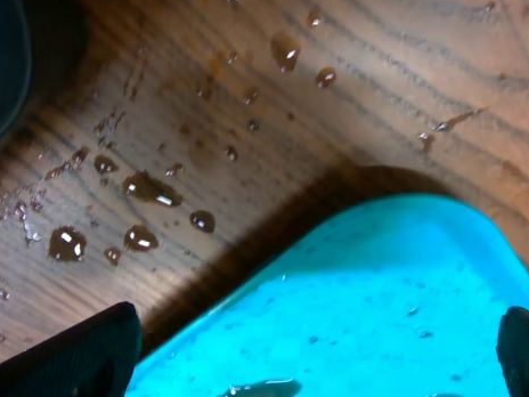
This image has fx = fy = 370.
do i go right to grab the light-blue plate at (365, 316)?
a) Yes b) No
a

How far in the gripper's pointing direction does the light-blue plate at (365, 316) lie beyond the fingertips?
a) 0.048 m b) 0.092 m
a

